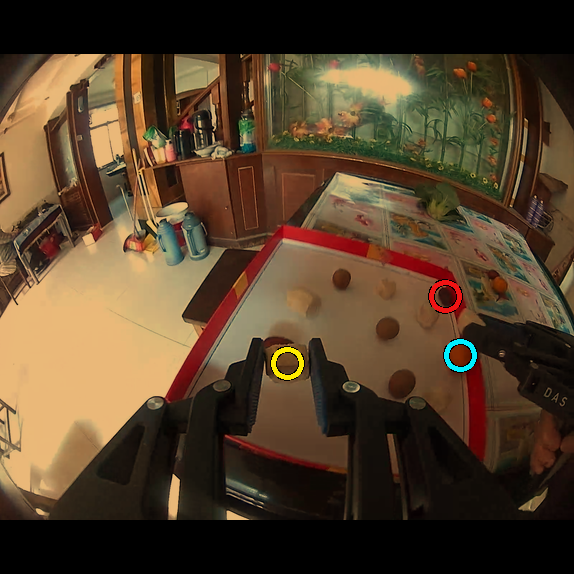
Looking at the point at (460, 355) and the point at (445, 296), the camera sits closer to the point at (460, 355).
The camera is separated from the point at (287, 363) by 4 in.
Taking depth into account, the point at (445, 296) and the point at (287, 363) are 10 in apart.
